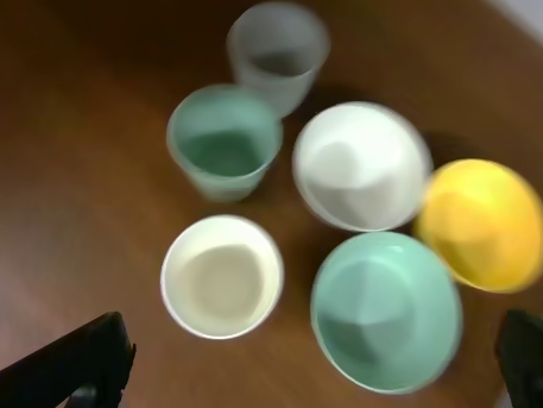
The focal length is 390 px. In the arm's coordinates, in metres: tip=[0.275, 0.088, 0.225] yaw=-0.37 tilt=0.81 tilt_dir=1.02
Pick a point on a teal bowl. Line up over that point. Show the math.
Teal bowl: pixel (386, 309)
Spot straight below the gripper: (262, 329)
Gap right in the image ~ 0.108 m
Gap up in the image ~ 0.017 m
Image right, in the arm's axes = (cos(yaw), sin(yaw)) = (cos(-0.37), sin(-0.37)) = (0.932, -0.362)
Image up, in the arm's axes = (-sin(yaw), cos(yaw)) = (0.362, 0.932)
Move = gap right * image right + gap up * image up = 0.108 * (0.932, -0.362) + 0.017 * (0.362, 0.932) = (0.107, -0.023) m
Goal = tip + move = (0.275, 0.088) + (0.107, -0.023) = (0.382, 0.065) m
Distance to move = sqrt(0.107**2 + (-0.023)**2) = 0.109 m
Lined up to begin with (within 0.02 m)? 0.109 >= 0.02, so no
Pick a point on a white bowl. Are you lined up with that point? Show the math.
White bowl: pixel (361, 164)
Spot straight below the gripper: (262, 329)
Gap right in the image ~ 0.089 m
Gap up in the image ~ 0.156 m
Image right, in the arm's axes = (cos(yaw), sin(yaw)) = (cos(-0.37), sin(-0.37)) = (0.932, -0.362)
Image up, in the arm's axes = (-sin(yaw), cos(yaw)) = (0.362, 0.932)
Move = gap right * image right + gap up * image up = 0.089 * (0.932, -0.362) + 0.156 * (0.362, 0.932) = (0.139, 0.113) m
Goal = tip + move = (0.275, 0.088) + (0.139, 0.113) = (0.414, 0.201) m
Distance to move = sqrt(0.139**2 + 0.113**2) = 0.179 m
Lined up (within 0.02 m)? 0.179 >= 0.02, so no
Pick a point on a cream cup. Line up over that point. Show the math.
Cream cup: pixel (222, 275)
Spot straight below the gripper: (262, 329)
Gap right in the image ~ -0.036 m
Gap up in the image ~ 0.042 m
Image right, in the arm's axes = (cos(yaw), sin(yaw)) = (cos(-0.37), sin(-0.37)) = (0.932, -0.362)
Image up, in the arm's axes = (-sin(yaw), cos(yaw)) = (0.362, 0.932)
Move = gap right * image right + gap up * image up = -0.036 * (0.932, -0.362) + 0.042 * (0.362, 0.932) = (-0.018, 0.052) m
Goal = tip + move = (0.275, 0.088) + (-0.018, 0.052) = (0.257, 0.140) m
Distance to move = sqrt((-0.018)**2 + 0.052**2) = 0.055 m
Lined up to begin with (within 0.02 m)? 0.055 >= 0.02, so no
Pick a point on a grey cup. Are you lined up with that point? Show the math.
Grey cup: pixel (278, 52)
Spot straight below the gripper: (262, 329)
Gap right in the image ~ -0.001 m
Gap up in the image ~ 0.243 m
Image right, in the arm's axes = (cos(yaw), sin(yaw)) = (cos(-0.37), sin(-0.37)) = (0.932, -0.362)
Image up, in the arm's axes = (-sin(yaw), cos(yaw)) = (0.362, 0.932)
Move = gap right * image right + gap up * image up = -0.001 * (0.932, -0.362) + 0.243 * (0.362, 0.932) = (0.087, 0.227) m
Goal = tip + move = (0.275, 0.088) + (0.087, 0.227) = (0.362, 0.315) m
Distance to move = sqrt(0.087**2 + 0.227**2) = 0.243 m
Lined up (within 0.02 m)? 0.243 >= 0.02, so no
